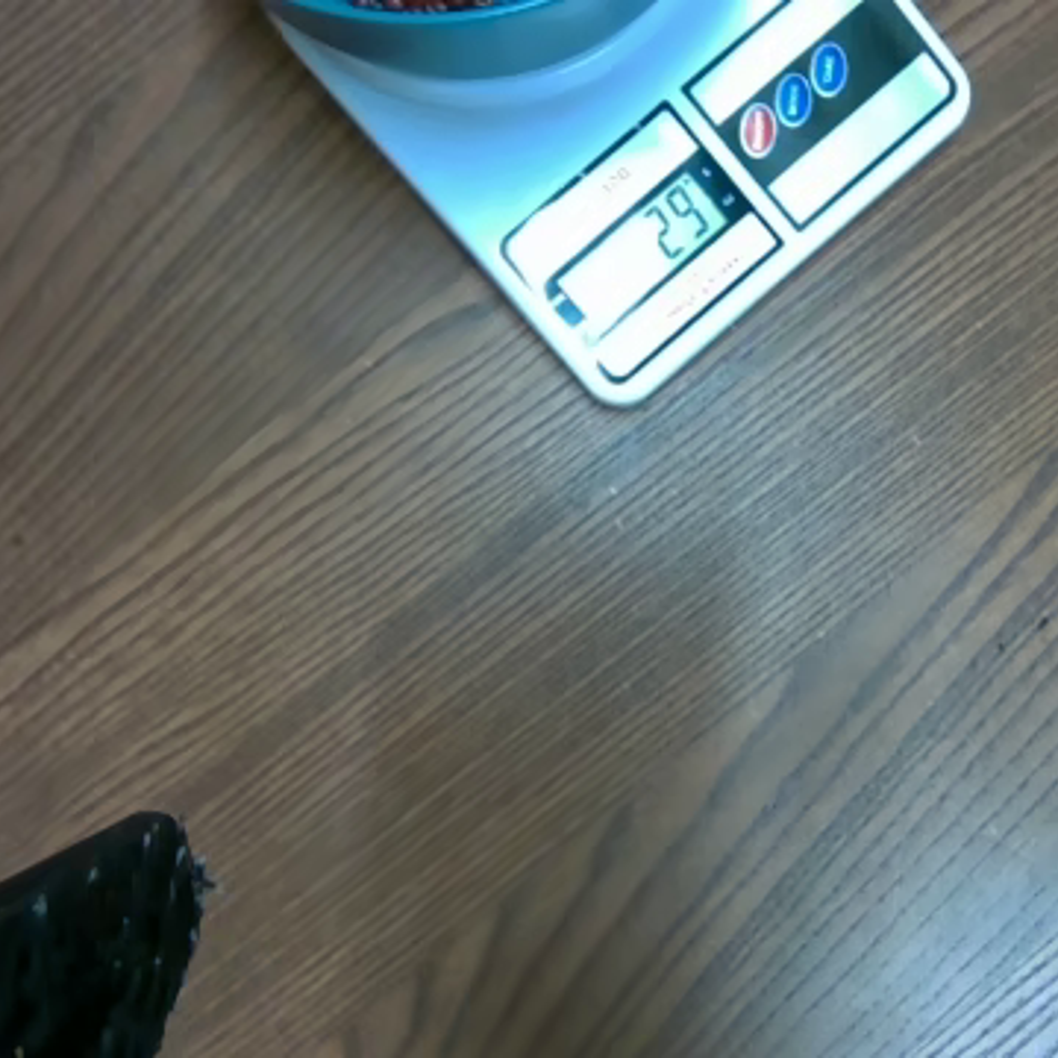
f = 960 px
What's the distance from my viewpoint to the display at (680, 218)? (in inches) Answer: 11in
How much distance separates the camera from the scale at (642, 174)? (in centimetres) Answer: 29cm
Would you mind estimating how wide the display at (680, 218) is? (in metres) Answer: 0.02m
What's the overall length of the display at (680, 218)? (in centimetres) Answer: 5cm
